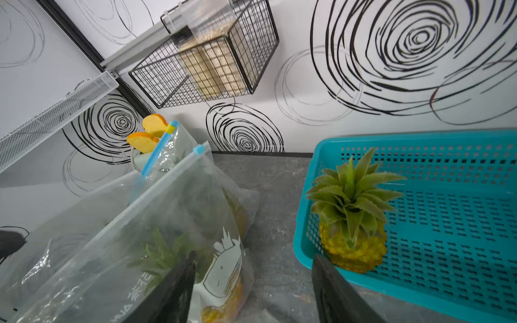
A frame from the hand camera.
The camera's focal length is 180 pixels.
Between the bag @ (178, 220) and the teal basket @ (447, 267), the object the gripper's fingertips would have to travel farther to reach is the teal basket.
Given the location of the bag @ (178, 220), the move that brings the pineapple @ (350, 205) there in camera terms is 0.219 m left, 0.024 m down and 0.023 m forward.
